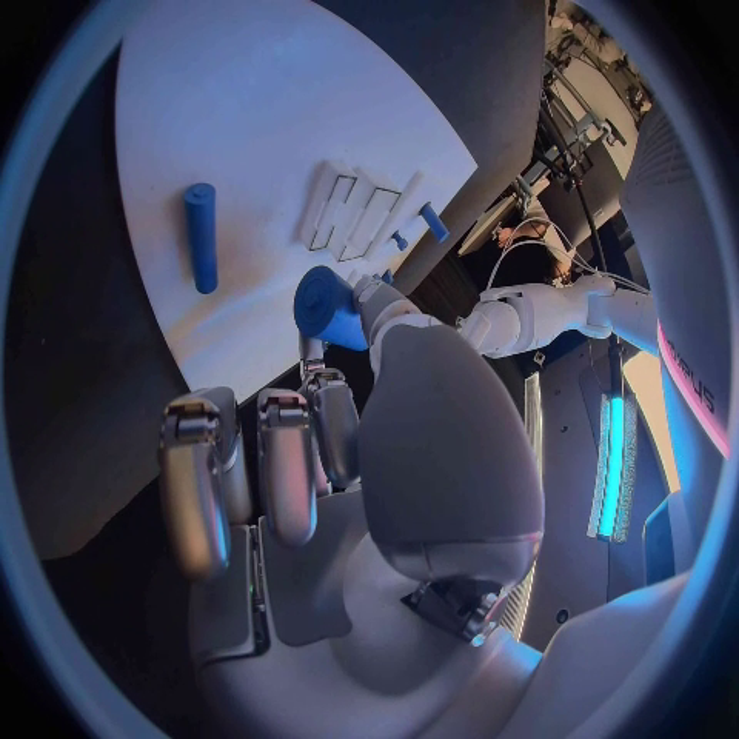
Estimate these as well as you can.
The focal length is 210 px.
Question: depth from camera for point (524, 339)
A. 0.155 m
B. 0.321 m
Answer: B

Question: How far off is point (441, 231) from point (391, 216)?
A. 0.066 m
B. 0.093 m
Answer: A

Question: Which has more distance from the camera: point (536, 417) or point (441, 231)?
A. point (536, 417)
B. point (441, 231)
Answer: A

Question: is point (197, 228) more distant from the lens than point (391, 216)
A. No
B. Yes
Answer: A

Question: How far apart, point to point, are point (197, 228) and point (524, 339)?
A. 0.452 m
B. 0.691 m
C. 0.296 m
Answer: A

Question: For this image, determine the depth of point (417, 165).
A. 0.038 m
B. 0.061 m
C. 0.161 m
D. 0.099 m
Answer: C

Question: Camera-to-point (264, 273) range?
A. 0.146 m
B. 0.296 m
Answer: A

